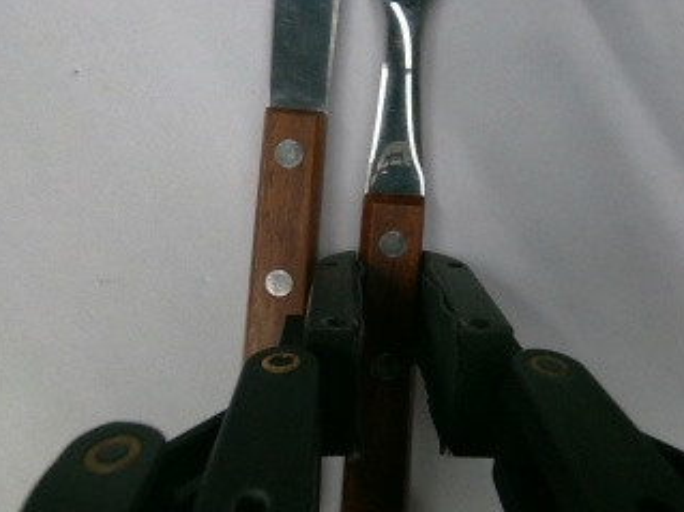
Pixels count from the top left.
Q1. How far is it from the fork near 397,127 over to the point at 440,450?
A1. Approx. 7.4 centimeters

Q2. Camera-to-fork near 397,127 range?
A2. Approx. 10.0 centimeters

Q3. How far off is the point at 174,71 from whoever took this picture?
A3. Approx. 10.4 centimeters

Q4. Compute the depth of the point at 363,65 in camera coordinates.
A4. Approx. 10.2 centimeters

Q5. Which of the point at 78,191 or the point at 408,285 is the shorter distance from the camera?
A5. The point at 408,285

